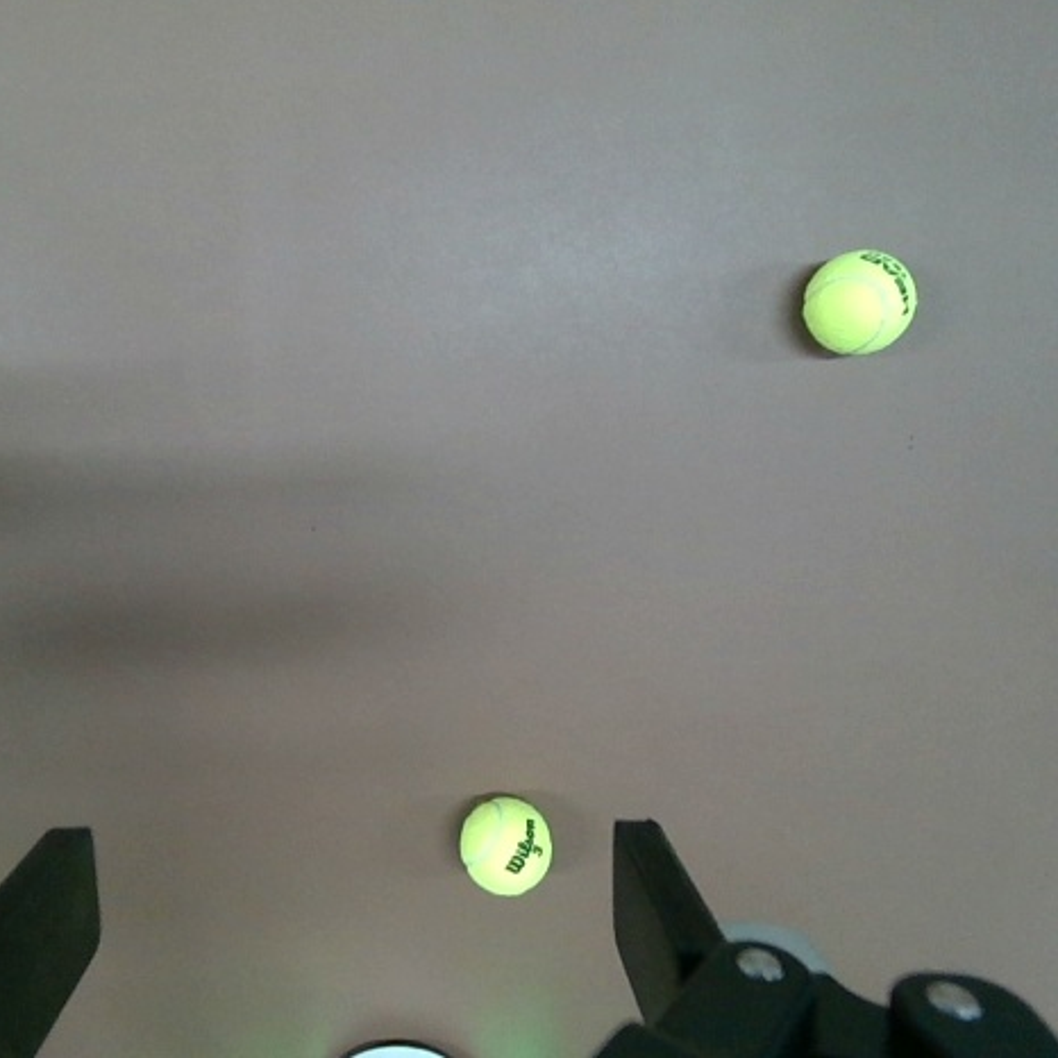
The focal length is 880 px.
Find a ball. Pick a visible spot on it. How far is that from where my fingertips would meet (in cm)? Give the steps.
Where the fingertips would meet: at (356, 836), depth ≈ 16.4 cm
Ball: at (859, 303), depth ≈ 55.0 cm
Forward = object depth - fingertip depth = 55.0 - 16.4 = 38.6 cm
Right of the fingertips ≈ 29.1 cm
Down from the fingertips ≈ -19.5 cm
Straight-line distance = √(forward² + right² + down²) = √(38.6² + 29.1² + (-19.5)²) = 52.1 cm
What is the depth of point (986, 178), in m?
0.583
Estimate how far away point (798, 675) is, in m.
0.657
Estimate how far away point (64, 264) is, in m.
0.611
